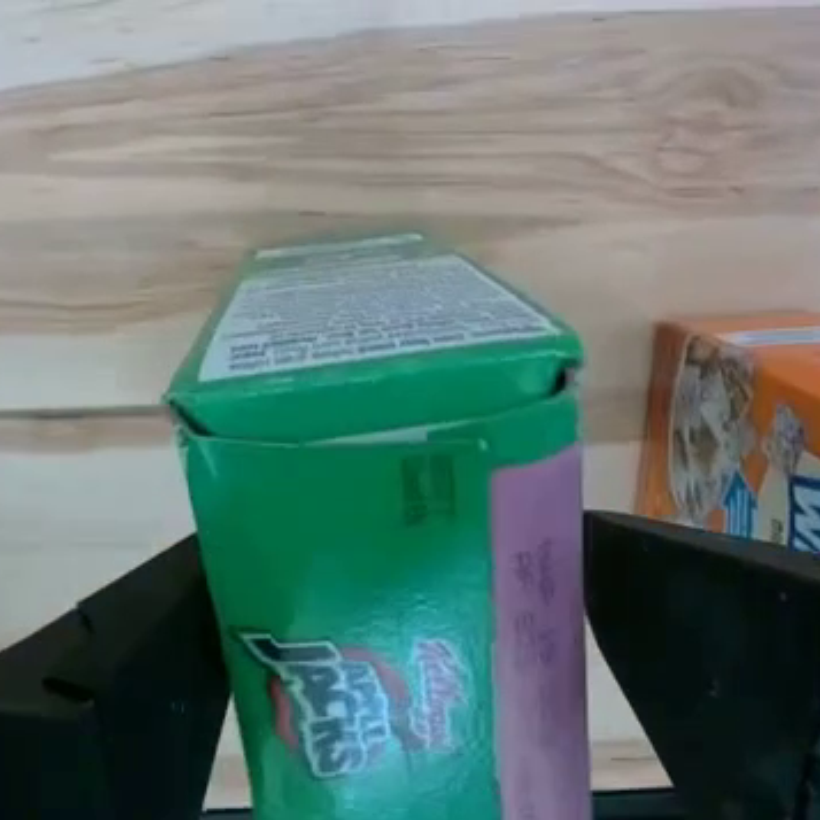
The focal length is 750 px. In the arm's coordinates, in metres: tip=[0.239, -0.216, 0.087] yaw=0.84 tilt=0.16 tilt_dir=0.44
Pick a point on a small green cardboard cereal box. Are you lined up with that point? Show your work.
Small green cardboard cereal box: pixel (382, 529)
Spot straight below the gripper: (411, 550)
Offset right in the image ≈ -0.011 m
Offset up in the image ≈ 0.023 m
Image right, in the arm's axes = (cos(yaw), sin(yaw)) = (cos(0.84), sin(0.84)) = (0.667, 0.745)
Image up, in the arm's axes = (-sin(yaw), cos(yaw)) = (-0.745, 0.667)
Move = offset right · image right + offset up · image up = -0.011 · (0.667, 0.745) + 0.023 · (-0.745, 0.667) = (-0.024, 0.007) m
New position = tip + move = (0.239, -0.216) + (-0.024, 0.007) = (0.215, -0.209) m
Distance to move = √((-0.024)² + 0.007²) = 0.025 m
Lined up (within 0.02 m)? 0.025 ≥ 0.02, so no
